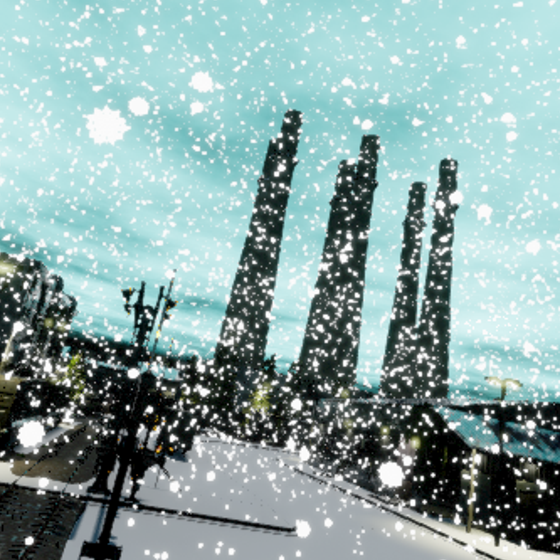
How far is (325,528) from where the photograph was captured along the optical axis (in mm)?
30482

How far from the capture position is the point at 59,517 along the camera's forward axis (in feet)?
70.0

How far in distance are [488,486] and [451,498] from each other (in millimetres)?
3625

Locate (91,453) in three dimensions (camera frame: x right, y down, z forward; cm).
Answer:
(-1328, 1198, 3973)

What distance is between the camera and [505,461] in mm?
45860

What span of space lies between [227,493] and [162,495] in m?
5.93

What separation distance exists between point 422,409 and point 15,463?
30.7 meters

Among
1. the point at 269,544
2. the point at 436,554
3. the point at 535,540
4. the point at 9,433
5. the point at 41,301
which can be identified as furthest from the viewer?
the point at 41,301

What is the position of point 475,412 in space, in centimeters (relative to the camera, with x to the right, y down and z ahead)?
(1621, 1075, 4598)

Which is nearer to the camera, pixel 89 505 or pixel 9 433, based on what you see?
pixel 89 505

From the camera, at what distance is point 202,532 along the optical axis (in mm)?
24019

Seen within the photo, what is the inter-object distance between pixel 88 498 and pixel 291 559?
31.0 ft

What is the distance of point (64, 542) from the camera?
61.2 feet

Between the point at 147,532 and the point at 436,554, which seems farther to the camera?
the point at 436,554

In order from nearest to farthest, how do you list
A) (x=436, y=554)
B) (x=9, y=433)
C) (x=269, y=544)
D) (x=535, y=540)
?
1. (x=269, y=544)
2. (x=436, y=554)
3. (x=9, y=433)
4. (x=535, y=540)

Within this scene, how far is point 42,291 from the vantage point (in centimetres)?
6786

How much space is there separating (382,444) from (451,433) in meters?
8.81

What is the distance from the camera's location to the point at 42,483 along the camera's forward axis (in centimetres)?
751

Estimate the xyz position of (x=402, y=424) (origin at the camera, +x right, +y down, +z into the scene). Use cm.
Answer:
(1097, 1259, 4957)

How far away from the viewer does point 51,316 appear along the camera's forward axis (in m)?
69.2

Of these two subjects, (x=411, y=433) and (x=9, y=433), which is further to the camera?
(x=411, y=433)

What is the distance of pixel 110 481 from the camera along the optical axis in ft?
98.3

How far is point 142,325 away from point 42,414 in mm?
19356
